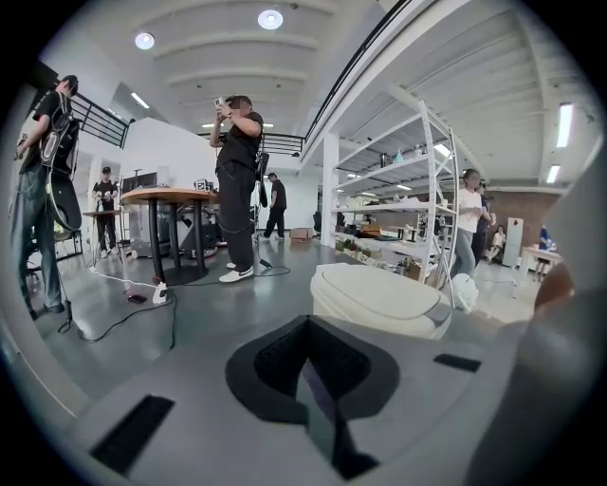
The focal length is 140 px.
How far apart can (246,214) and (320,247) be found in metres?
1.894

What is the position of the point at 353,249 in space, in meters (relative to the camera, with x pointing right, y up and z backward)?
(0.923, -0.091, -2.663)

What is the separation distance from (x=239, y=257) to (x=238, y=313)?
1.710 ft

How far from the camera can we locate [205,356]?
42.3 cm

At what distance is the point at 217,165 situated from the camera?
3.269 feet

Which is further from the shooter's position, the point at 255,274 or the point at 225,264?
the point at 225,264

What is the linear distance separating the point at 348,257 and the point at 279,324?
159.2 centimetres

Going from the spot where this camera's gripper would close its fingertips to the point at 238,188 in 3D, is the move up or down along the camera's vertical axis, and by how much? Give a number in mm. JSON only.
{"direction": "up", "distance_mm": 491}

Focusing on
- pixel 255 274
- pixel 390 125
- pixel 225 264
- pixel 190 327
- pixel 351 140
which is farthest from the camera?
pixel 351 140

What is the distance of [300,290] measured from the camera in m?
1.085

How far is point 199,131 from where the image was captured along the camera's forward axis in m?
4.998

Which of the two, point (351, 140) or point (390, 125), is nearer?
point (390, 125)

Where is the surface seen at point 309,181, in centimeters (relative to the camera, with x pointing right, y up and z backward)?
(19.4, 266.8, -579.5)

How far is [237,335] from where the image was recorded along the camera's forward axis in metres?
0.581

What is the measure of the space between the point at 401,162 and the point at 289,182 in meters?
5.062

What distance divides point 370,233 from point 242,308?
1984 mm

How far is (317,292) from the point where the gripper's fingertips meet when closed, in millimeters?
190

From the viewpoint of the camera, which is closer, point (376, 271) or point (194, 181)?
point (376, 271)

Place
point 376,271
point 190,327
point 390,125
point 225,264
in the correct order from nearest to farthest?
point 376,271 → point 190,327 → point 225,264 → point 390,125

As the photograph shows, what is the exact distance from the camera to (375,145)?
1539 millimetres

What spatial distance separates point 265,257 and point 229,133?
152.3 centimetres

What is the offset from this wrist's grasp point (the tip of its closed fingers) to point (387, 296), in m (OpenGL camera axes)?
(0.131, -0.035, -0.104)

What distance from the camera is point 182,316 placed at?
0.620 m

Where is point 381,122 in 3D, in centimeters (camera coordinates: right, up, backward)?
(154.7, 245.9, -216.7)

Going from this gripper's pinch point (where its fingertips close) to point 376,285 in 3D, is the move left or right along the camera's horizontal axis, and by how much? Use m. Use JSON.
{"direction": "right", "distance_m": 0.133}

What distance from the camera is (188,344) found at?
1.501 feet

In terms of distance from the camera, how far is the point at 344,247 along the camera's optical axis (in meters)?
2.788
